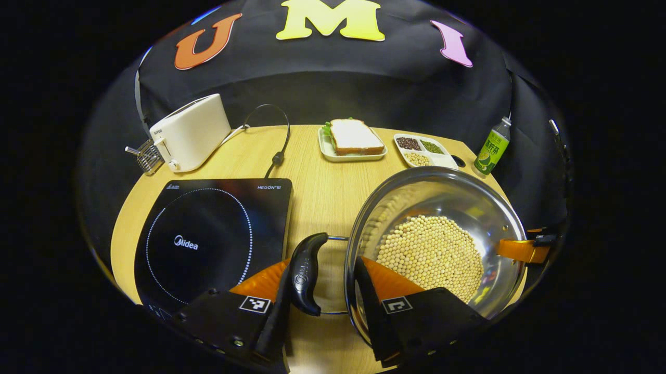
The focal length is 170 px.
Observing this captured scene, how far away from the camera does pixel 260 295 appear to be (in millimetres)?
72

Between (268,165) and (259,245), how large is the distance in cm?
20.8

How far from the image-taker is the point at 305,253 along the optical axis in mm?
117

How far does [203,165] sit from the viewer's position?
312mm

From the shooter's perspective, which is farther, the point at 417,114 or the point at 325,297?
the point at 417,114

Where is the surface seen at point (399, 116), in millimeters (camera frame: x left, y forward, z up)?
(-240, 508, 302)

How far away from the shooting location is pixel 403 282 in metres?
0.085

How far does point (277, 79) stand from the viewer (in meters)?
0.381

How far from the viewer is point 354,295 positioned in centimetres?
9.2

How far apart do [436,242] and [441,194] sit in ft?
0.245

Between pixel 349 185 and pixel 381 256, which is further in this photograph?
pixel 349 185

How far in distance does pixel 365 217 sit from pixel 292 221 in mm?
127

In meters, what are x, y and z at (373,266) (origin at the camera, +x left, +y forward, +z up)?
(-0.031, 0.112, -0.066)

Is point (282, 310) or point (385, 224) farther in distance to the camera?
point (385, 224)

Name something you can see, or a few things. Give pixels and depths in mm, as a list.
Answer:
- black side handle (307, 272): 104 mm
- black induction cooktop (208, 239): 146 mm
- wooden worktop (322, 192): 269 mm

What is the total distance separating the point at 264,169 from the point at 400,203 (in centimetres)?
25.3

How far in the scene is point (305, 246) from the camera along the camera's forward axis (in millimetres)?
123

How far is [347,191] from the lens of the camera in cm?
27.2
